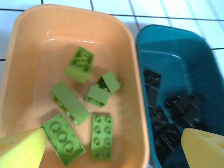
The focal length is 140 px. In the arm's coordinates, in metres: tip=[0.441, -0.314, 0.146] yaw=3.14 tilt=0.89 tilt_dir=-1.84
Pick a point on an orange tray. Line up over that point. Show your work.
Orange tray: pixel (70, 8)
Where the gripper would land: (86, 138)
Gap right in the image ≈ -0.045 m
Gap up in the image ≈ 0.177 m
Image right, in the arm's axes = (cos(yaw), sin(yaw)) = (cos(3.14), sin(3.14)) = (-1.000, 0.002)
Image up, in the arm's axes = (-sin(yaw), cos(yaw)) = (-0.002, -1.000)
Move = gap right · image right + gap up · image up = -0.045 · (-1.000, 0.002) + 0.177 · (-0.002, -1.000) = (0.045, -0.177) m
Target = tip + move = (0.441, -0.314) + (0.045, -0.177) = (0.486, -0.491) m
Length of the move = √(0.045² + (-0.177)²) = 0.183 m
Lined up to begin with (within 0.02 m)? 0.183 ≥ 0.02, so no
